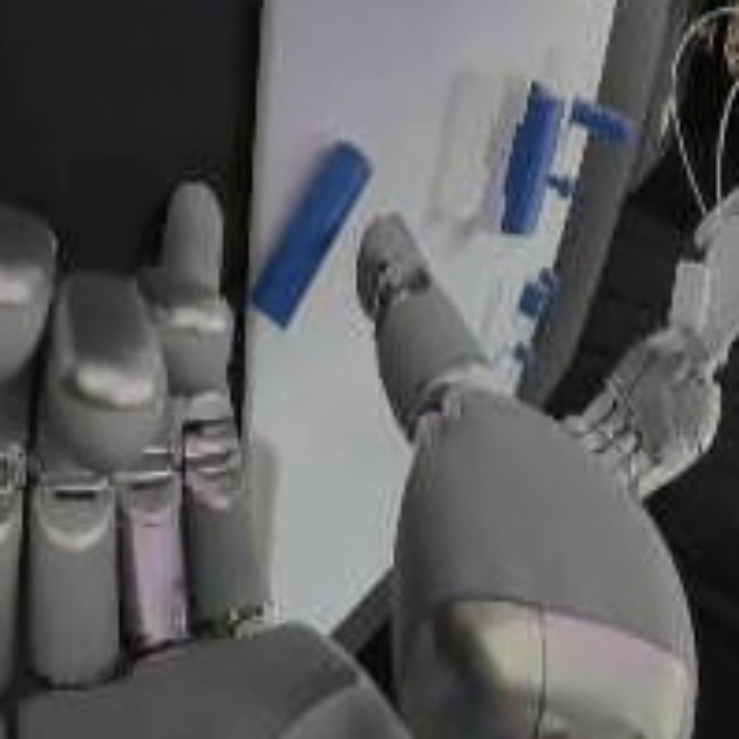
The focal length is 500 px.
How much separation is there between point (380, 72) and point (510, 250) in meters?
0.193

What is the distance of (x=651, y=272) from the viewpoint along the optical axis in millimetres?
2125

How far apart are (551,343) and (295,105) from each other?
22.16 inches

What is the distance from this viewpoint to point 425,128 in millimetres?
196

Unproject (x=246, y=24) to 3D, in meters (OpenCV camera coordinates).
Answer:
(-0.031, -0.076, 0.121)

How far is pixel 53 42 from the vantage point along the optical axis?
0.084m

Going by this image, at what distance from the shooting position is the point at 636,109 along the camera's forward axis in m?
0.592

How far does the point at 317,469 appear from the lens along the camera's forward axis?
236mm

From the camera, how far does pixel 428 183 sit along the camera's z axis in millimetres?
214

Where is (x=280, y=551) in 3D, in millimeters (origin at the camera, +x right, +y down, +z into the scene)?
(-43, 73, 241)

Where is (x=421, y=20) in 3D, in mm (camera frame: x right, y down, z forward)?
(23, -104, 170)

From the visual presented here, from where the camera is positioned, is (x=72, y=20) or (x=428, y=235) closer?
(x=72, y=20)

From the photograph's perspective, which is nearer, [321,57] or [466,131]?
[321,57]

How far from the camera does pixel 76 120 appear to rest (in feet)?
0.312

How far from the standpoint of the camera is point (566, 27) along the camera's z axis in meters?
0.284

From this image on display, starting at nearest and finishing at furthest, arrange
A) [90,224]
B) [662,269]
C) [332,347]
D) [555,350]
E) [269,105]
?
[90,224] < [269,105] < [332,347] < [555,350] < [662,269]

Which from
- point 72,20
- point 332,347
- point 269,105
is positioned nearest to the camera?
point 72,20

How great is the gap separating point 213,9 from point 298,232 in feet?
0.197

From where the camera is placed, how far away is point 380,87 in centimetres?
16.6

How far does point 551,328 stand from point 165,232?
0.551 m

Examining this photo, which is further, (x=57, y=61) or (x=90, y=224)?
(x=90, y=224)

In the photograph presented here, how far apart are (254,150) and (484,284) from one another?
207mm
